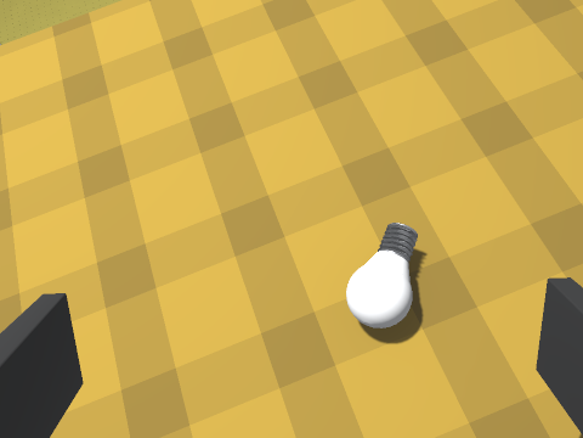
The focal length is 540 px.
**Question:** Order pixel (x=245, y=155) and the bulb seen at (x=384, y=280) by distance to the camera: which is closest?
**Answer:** bulb seen at (x=384, y=280)

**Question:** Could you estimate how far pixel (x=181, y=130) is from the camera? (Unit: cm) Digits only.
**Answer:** 24.6

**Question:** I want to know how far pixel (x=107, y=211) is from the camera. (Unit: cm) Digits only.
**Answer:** 23.2

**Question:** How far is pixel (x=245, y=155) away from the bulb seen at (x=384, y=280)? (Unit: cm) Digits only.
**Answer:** 9.1

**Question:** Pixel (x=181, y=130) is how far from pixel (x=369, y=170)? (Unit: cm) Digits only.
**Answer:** 8.8

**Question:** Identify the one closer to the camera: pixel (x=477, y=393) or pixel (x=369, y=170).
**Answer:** pixel (x=477, y=393)

